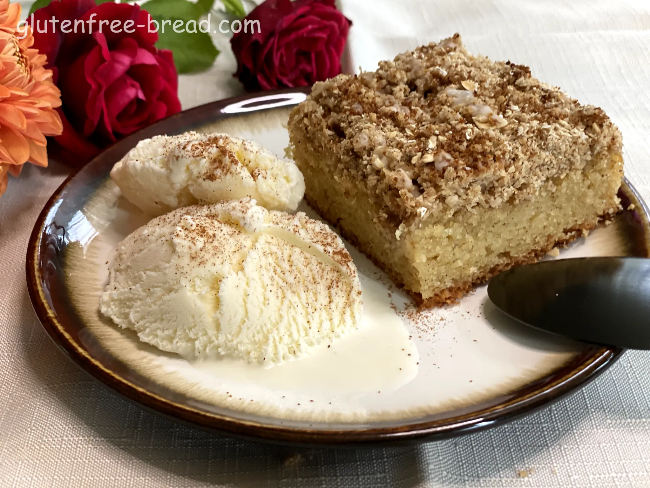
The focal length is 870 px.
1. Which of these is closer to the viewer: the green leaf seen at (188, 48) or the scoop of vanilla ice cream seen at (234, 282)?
scoop of vanilla ice cream
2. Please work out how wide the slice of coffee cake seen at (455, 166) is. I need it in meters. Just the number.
0.08
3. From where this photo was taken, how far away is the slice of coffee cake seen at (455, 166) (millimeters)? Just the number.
250
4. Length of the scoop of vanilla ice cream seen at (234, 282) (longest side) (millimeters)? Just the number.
70
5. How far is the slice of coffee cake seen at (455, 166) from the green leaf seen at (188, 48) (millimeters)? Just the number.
179
